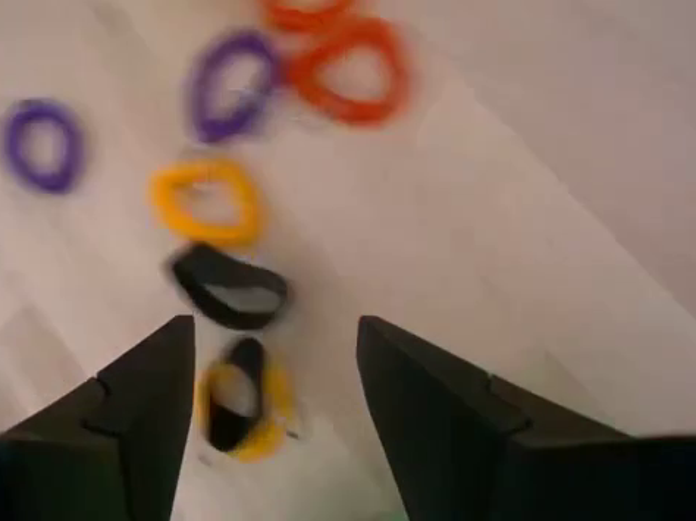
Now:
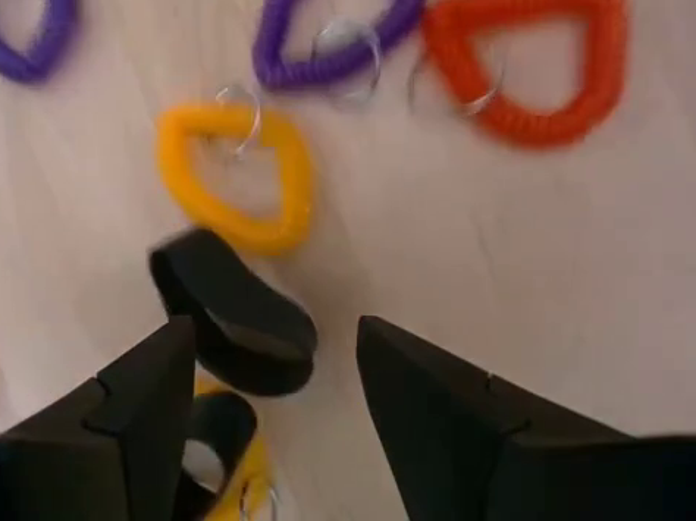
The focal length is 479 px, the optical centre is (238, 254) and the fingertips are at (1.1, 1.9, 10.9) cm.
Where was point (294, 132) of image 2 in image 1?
[234, 165]
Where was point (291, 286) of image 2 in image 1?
[265, 261]
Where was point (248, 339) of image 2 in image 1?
[245, 302]
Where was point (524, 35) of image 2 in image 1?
[345, 63]
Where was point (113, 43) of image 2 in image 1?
[107, 149]
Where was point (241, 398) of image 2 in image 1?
[255, 343]
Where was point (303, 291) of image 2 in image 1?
[274, 262]
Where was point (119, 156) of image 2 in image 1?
[131, 216]
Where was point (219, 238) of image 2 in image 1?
[207, 244]
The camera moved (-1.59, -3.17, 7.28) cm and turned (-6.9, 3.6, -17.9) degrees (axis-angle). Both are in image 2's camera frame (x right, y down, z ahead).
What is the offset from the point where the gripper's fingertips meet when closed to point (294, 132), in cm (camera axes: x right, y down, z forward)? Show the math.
Match in image 1: (234, 165)
Lens distortion: small
Corrected for the turn = (234, 165) rotated by (6.9, -3.6, 17.9) degrees = (241, 103)
Disparity in x = 241 - 294 = -53 px
Pixels from centre = 241 - 238 = 3 px
Depth = (focal length * move right - pixels from centre * move ahead) / disparity = (479 * (-1.59) - 3 * 7.28) / (-53) = (-761.61 - 21.84) / (-53) = -783.45 / (-53) = 14.8 cm
Right of the camera = (x - centre x) * depth / focal length = (294 - 238) * 14.8 / 479 = 1.7 cm
Down from the camera = (y - centre y) * depth / focal length = (132 - 254) * 14.8 / 479 = -3.8 cm
From the fingertips = (right, down, depth) - fingertips = (1.7, -3.8, 14.8) - (1.1, 1.9, 10.9) = (0.6, -5.7, 3.9) cm
Would the fingertips close on that exact spot? no
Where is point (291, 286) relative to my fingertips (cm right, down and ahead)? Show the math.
Match in image 1: (265, 261)
Lens distortion: small
Corrected for the turn = (265, 261) rotated by (6.9, -3.6, 17.9) degrees = (241, 207)
Disparity in y = 207 - 286 = -79 px
Pixels from centre = 207 - 254 = -47 px
Depth = (focal length * move down - pixels from centre * move ahead) / disparity = (479 * (-3.17) - (-47) * 7.28) / (-79) = (-1518.43 - (-342.16)) / (-79) = -1176.27 / (-79) = 14.9 cm
Right of the camera = (x - centre x) * depth / focal length = (291 - 238) * 14.9 / 479 = 1.6 cm
Down from the camera = (y - centre y) * depth / focal length = (286 - 254) * 14.9 / 479 = 1.0 cm
From the fingertips = (right, down, depth) - fingertips = (1.6, 1.0, 14.9) - (1.1, 1.9, 10.9) = (0.5, -0.9, 4.0) cm
Would the fingertips close on that exact spot? no
